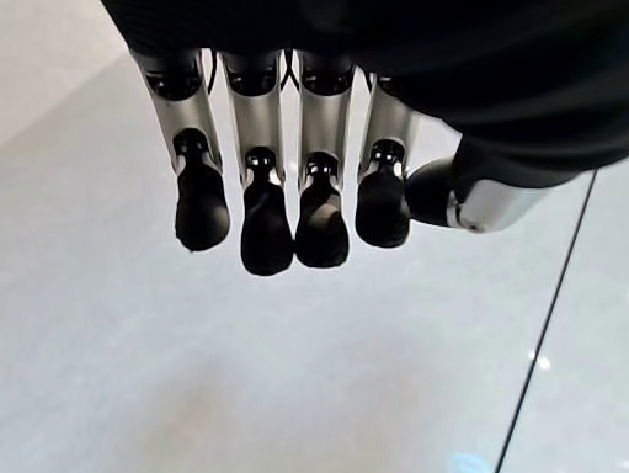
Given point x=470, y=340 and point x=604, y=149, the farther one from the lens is point x=470, y=340.
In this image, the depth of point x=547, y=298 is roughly 58 centimetres.
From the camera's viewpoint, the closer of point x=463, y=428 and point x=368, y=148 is point x=368, y=148.
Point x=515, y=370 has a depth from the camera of 52 centimetres.
